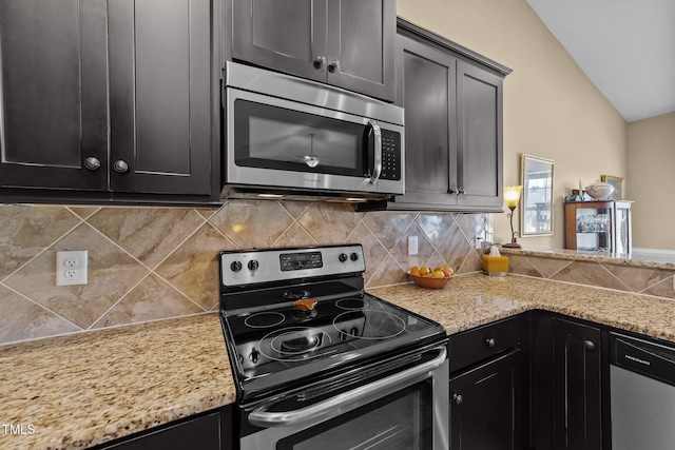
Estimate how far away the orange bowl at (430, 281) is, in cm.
178.4
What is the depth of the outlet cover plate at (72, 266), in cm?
112.5
